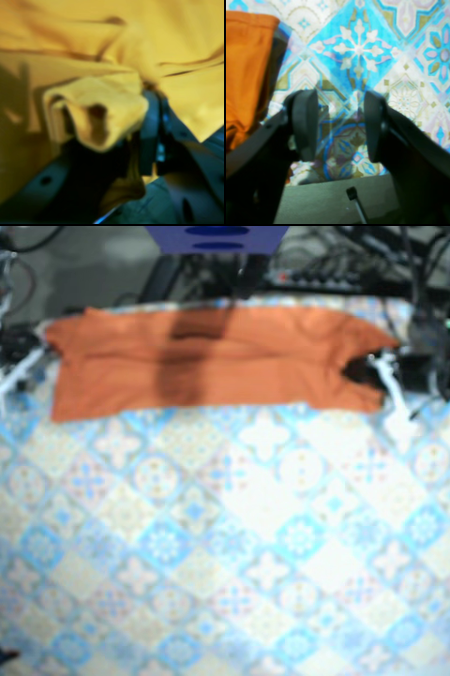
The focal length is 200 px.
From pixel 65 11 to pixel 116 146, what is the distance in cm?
8.2

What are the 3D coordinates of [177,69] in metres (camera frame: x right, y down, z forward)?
(0.059, -0.038, 0.173)

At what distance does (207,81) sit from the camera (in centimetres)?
19.1

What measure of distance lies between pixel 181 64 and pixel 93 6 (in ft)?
0.30

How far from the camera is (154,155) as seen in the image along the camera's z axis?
92mm

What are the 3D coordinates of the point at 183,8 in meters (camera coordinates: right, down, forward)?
(0.059, -0.085, 0.159)

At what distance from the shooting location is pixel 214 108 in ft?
0.67

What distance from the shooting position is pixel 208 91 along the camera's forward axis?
7.71 inches

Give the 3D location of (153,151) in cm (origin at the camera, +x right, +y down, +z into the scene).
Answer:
(2.0, 1.9, 9.1)

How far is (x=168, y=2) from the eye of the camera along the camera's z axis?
15.2 cm

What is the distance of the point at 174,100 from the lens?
0.592 ft

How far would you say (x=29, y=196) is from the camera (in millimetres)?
61

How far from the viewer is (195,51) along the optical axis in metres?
0.18

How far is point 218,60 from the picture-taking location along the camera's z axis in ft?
0.62
